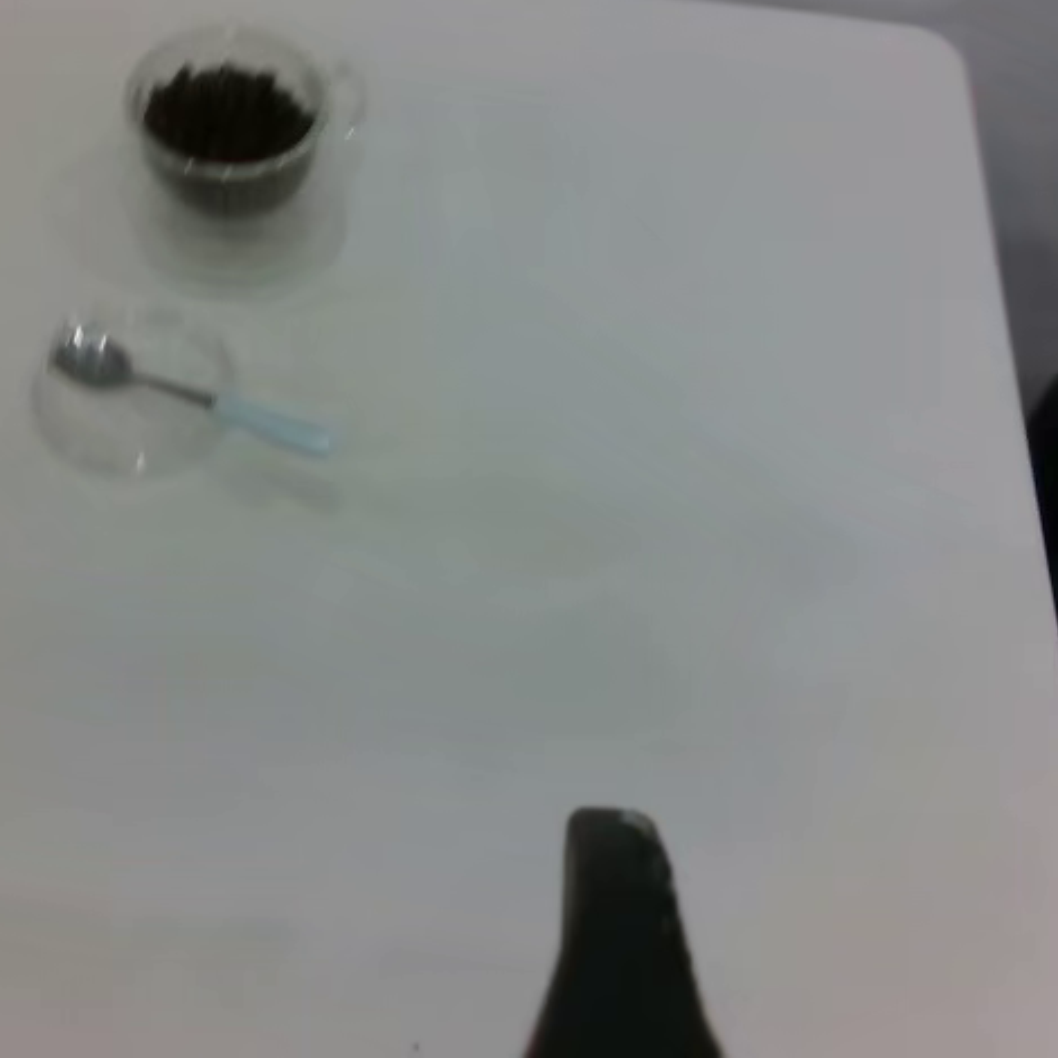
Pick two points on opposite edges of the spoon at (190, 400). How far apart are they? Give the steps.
True size ≈ 12.6 cm
Edge pixels: (57, 341), (314, 456)
Apparent size = √((314 − 57)² + (456 − 341)²) = 282 px
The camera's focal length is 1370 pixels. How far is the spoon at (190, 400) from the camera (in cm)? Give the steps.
Distance = focal length × true size ÷ apparent size = 1370 × 12.6 ÷ 282 = 61.2 cm
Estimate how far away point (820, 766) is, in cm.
52.7
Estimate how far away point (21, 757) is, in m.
0.513
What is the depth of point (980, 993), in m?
0.486
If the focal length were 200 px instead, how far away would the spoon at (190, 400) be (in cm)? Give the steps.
Distance = focal length × true size ÷ apparent size = 200 × 12.6 ÷ 282 = 8.9 cm
